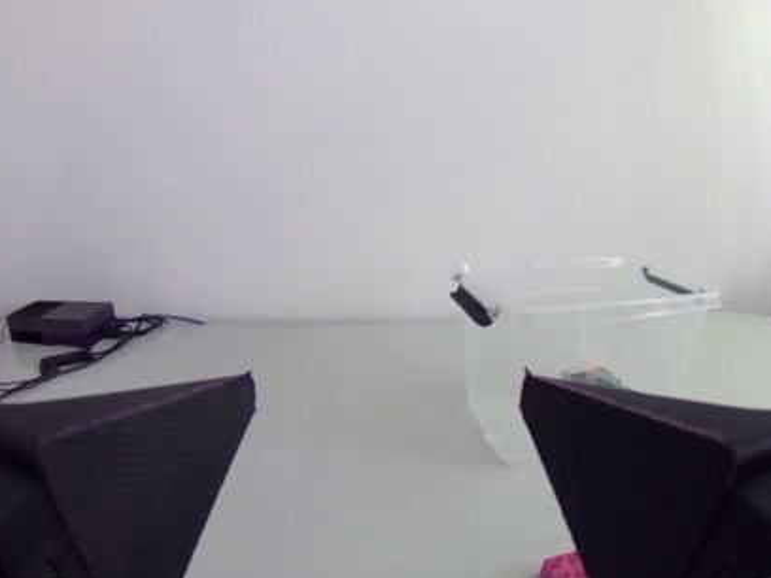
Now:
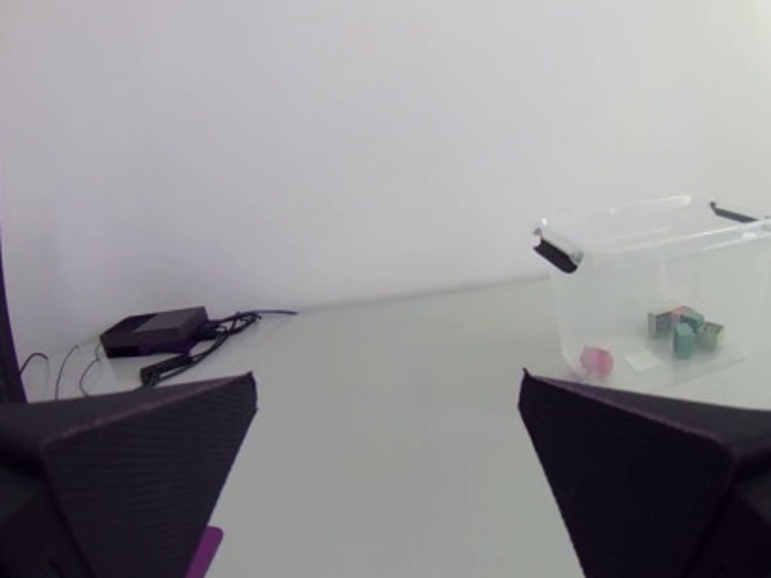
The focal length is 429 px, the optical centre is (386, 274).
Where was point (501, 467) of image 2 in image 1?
[392, 518]
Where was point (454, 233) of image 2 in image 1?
[373, 264]
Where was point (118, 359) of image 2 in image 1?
[21, 344]
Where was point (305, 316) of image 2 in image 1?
[211, 327]
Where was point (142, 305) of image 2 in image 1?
[52, 290]
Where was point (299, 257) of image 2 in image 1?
[212, 267]
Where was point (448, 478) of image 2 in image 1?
[335, 523]
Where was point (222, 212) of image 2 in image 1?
[142, 207]
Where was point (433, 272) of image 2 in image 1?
[346, 301]
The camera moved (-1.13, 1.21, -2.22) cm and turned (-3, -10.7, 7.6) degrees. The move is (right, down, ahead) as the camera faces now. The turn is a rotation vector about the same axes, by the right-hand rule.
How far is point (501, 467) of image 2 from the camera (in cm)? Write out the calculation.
Match in image 1: (392, 518)
Lens distortion: too large to triangulate
Estimated depth ≈ 35.7 cm
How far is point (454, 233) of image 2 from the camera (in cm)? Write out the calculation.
Match in image 1: (373, 264)
Lens distortion: small
Corrected for the turn = (373, 264) rotated by (3, 10.7, -7.6) degrees = (451, 238)
Disparity in y = 238 − 233 = 5 px, too small to triangulate
Estimated depth ≈ 80.0 cm
